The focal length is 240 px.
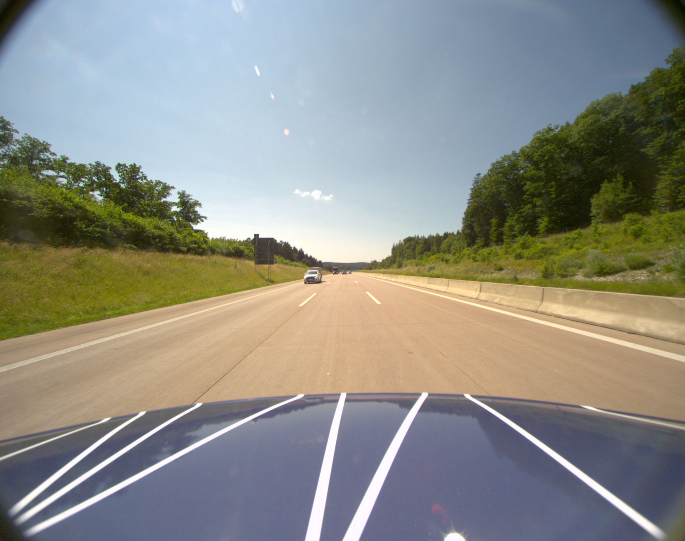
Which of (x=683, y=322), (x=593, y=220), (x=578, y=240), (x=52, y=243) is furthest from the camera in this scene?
(x=593, y=220)

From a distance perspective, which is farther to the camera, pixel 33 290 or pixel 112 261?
pixel 112 261

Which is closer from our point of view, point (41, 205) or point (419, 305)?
point (419, 305)

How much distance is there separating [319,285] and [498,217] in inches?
3028

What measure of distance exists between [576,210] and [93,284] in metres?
80.9

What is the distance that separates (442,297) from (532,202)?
71853mm

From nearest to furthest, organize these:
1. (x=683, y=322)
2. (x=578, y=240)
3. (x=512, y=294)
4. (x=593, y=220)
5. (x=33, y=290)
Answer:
(x=683, y=322) → (x=512, y=294) → (x=33, y=290) → (x=578, y=240) → (x=593, y=220)

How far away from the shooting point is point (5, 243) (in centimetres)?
1267

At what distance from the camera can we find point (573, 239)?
4100 cm

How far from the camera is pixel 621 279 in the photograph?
25668mm

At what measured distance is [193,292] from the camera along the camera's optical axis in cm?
1824

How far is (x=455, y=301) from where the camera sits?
11.5 m

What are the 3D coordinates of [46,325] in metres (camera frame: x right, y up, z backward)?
(-11.14, -1.96, -9.01)

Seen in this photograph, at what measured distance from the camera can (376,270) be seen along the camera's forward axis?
169 ft

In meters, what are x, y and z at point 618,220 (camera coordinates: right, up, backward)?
(50.79, 9.69, -44.58)

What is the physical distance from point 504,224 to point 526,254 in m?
38.9

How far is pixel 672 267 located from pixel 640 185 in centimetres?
4337

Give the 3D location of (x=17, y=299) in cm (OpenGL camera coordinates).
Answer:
(-1305, -105, -963)

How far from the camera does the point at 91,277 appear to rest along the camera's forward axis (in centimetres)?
1362

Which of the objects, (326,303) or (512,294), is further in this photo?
(326,303)

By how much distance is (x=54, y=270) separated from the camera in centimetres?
1246

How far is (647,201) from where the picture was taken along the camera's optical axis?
48.0m

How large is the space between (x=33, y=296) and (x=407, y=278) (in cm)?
2392
